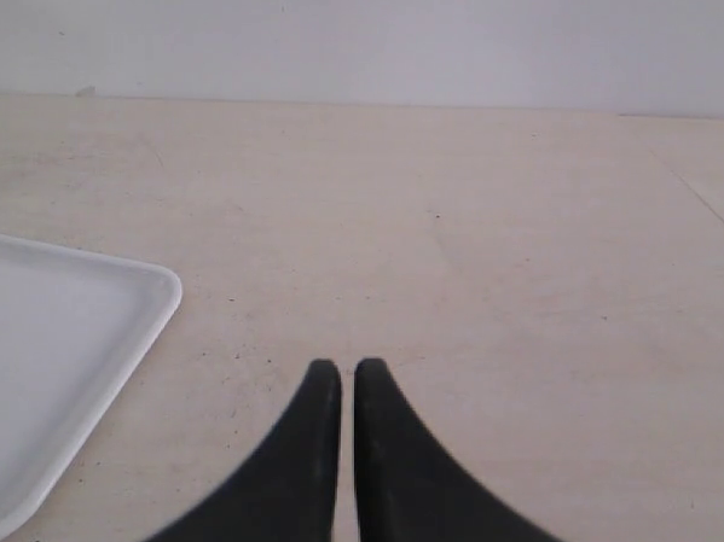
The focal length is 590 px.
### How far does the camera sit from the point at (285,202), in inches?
around 19.2 in

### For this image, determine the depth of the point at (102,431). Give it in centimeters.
around 30.8 cm

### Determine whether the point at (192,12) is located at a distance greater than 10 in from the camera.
yes

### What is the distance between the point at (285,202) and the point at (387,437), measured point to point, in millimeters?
around 413 mm

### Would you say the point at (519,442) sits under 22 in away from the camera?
yes

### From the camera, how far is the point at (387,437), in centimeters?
around 8.7 cm

